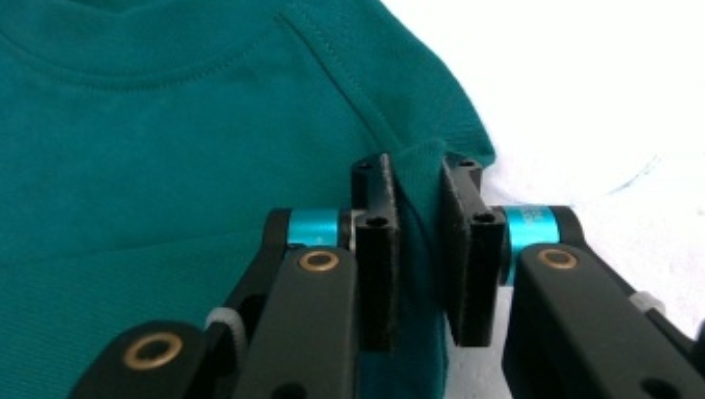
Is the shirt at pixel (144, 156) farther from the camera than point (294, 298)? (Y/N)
Y
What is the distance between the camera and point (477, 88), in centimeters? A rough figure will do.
12 centimeters
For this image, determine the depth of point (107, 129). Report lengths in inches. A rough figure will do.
5 inches
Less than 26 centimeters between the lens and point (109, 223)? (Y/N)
Y
